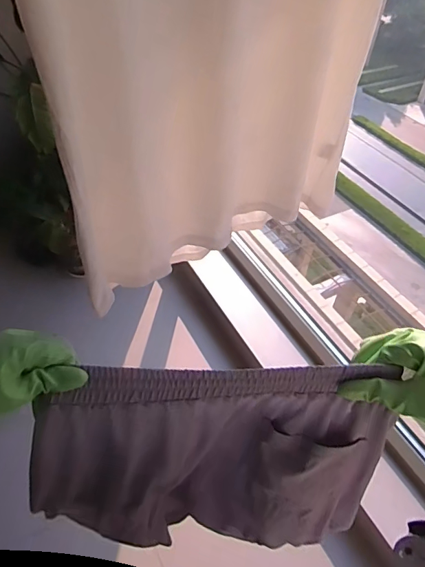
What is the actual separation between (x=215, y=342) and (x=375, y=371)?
1.651m

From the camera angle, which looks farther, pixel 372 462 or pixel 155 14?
pixel 372 462

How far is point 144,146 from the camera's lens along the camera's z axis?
18.47 inches

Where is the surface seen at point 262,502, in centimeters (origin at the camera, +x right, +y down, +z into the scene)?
(6.6, 28.8, 56.5)

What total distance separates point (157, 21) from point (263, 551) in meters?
1.961

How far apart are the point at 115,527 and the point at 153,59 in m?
0.606

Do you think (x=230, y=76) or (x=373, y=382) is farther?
(x=230, y=76)

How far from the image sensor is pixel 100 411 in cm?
43.2

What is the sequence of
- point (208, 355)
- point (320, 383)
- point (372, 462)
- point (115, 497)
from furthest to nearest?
1. point (208, 355)
2. point (115, 497)
3. point (372, 462)
4. point (320, 383)

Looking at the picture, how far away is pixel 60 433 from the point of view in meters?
0.438

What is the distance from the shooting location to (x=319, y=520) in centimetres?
59.0

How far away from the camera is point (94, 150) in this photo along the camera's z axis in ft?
1.389

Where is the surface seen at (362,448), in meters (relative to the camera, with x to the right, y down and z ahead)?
(0.168, 0.185, 0.480)

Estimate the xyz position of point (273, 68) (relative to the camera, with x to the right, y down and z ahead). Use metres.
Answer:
(0.072, -0.255, 0.508)

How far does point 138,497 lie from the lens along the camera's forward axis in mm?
564

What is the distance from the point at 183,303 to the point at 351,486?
1.660 m

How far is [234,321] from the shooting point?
200.1 centimetres

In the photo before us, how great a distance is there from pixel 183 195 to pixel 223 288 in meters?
1.538

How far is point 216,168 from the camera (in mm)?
552

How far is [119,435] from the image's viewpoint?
0.459 meters

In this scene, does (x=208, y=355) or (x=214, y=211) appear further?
(x=208, y=355)

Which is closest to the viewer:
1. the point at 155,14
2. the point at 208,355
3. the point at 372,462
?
the point at 155,14

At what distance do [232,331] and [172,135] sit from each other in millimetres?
1563
